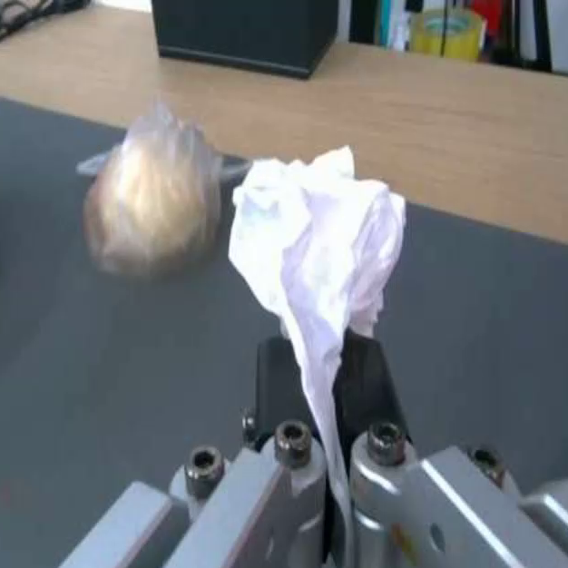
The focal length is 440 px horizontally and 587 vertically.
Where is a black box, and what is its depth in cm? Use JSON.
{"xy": [281, 37], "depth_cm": 49.2}
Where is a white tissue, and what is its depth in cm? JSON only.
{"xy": [315, 246], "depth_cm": 11.9}
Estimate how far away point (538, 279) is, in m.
0.309
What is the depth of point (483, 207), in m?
0.360
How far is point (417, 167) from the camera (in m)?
0.397
